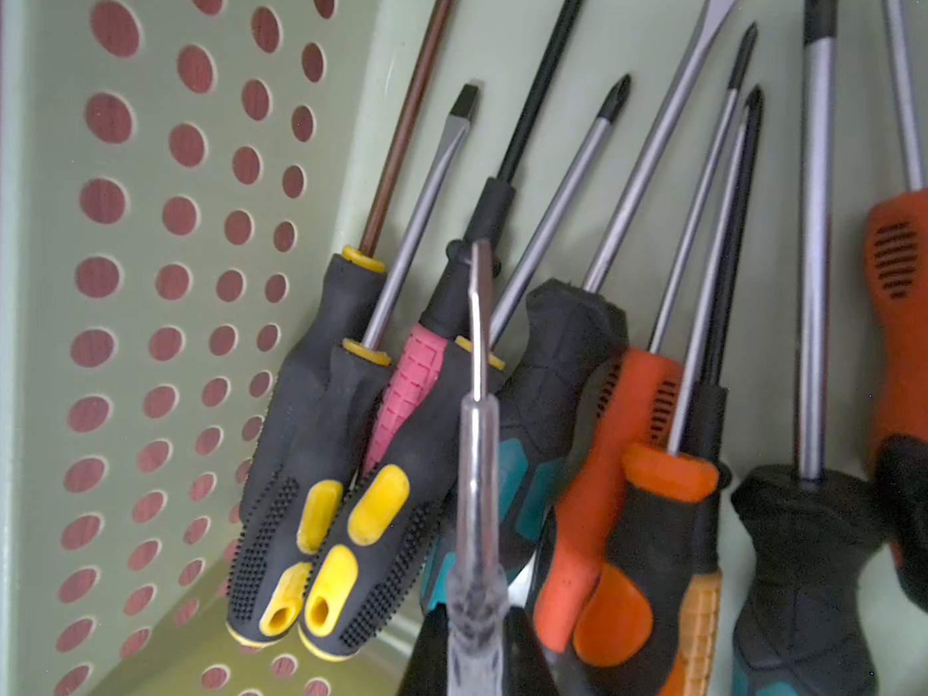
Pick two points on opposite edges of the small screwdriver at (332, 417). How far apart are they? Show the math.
Actual size: about 15.8 cm
Endpoints: (241, 642), (468, 84)
Size in pixels = sqrt((468 - 241)^2 + (642 - 84)^2) = 602 px
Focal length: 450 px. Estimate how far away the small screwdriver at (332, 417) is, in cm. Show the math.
Depth = focal length * actual size / size in pixels = 450 * 15.8 / 602 = 11.8 cm
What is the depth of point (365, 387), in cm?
12.5
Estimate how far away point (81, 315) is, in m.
0.093
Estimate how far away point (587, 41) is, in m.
0.114
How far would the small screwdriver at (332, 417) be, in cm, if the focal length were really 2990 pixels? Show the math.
Depth = focal length * actual size / size in pixels = 2990 * 15.8 / 602 = 78.5 cm
